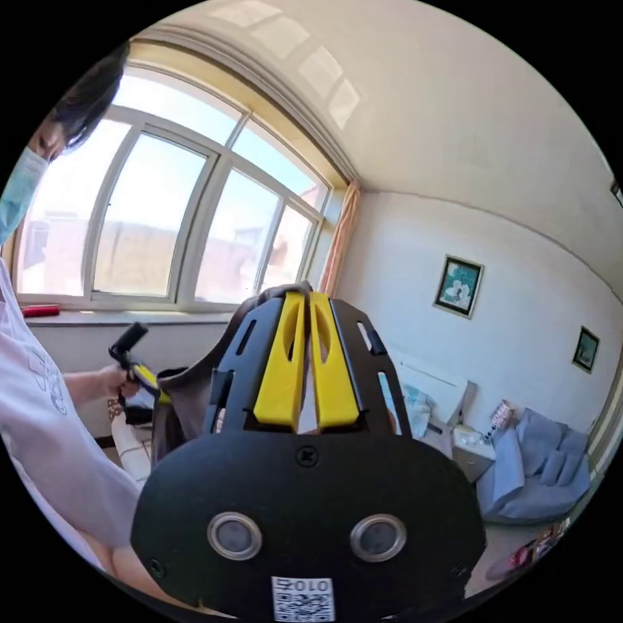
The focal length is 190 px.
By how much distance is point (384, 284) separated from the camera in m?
2.21

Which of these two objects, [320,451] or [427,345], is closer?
[320,451]

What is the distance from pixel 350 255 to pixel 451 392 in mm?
2120

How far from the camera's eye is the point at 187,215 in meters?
1.20

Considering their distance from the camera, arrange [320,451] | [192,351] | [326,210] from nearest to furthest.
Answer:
[320,451]
[192,351]
[326,210]

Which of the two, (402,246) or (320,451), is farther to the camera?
(402,246)

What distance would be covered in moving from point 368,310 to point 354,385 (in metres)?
2.32

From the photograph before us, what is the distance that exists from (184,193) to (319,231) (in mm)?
1804

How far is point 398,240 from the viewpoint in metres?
2.15

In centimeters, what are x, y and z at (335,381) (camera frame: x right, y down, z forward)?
(0.9, 2.7, 6.9)

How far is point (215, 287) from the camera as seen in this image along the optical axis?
5.268 ft

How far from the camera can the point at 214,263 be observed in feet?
5.06

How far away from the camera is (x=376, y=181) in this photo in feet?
7.05

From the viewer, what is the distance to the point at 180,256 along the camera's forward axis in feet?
4.13

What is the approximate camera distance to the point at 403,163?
155.9cm

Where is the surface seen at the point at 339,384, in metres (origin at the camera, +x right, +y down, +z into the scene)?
(0.011, 0.028, 0.068)

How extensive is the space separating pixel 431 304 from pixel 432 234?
87.8 centimetres

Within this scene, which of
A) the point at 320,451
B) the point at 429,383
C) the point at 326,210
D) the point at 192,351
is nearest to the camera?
the point at 320,451

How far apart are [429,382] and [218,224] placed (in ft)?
8.67

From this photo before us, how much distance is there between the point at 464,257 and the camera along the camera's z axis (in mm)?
1684

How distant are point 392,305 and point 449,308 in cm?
68.4

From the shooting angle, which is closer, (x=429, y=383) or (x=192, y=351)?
(x=192, y=351)

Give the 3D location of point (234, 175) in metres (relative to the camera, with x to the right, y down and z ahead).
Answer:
(-0.708, -1.264, 1.385)
